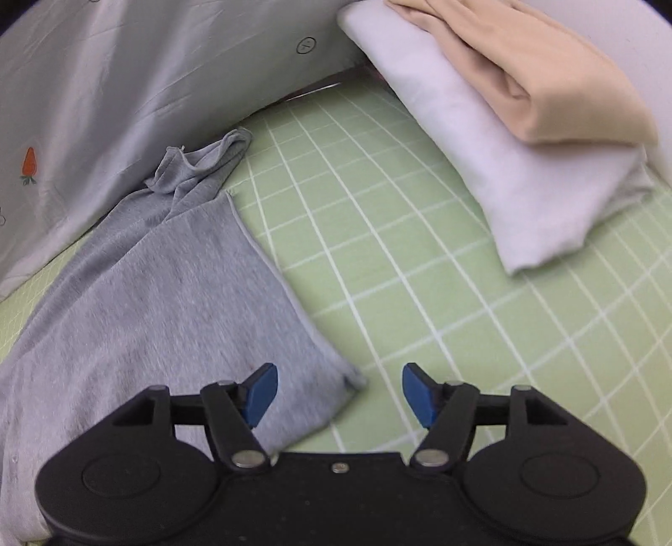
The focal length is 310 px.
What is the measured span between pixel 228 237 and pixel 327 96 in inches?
11.02

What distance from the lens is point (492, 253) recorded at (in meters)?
0.196

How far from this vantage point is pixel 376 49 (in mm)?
238

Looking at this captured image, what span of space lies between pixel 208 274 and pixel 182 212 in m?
0.095

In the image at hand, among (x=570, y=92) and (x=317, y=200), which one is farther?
(x=317, y=200)

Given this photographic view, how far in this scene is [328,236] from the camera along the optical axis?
0.234 meters

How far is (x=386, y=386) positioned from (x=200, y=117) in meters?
0.372

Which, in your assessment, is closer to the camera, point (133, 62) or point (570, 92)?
point (570, 92)

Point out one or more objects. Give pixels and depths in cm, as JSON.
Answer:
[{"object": "folded white garment", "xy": [504, 168], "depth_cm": 17.3}, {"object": "sheet", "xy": [420, 261], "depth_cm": 20.5}, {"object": "bunched sleeve", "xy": [202, 168], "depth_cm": 29.4}]

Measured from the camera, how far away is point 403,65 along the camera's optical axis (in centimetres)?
21.8

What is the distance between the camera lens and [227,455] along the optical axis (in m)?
0.055

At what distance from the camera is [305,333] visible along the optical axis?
0.191 metres

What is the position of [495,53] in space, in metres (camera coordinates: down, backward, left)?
(-0.162, -0.147, -0.104)

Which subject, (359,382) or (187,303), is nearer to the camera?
(359,382)

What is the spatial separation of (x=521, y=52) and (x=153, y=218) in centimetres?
36.9

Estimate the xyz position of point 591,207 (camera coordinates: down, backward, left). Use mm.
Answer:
(-57, -158, -172)

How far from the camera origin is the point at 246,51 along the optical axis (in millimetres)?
271

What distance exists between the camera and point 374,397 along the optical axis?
0.532ft
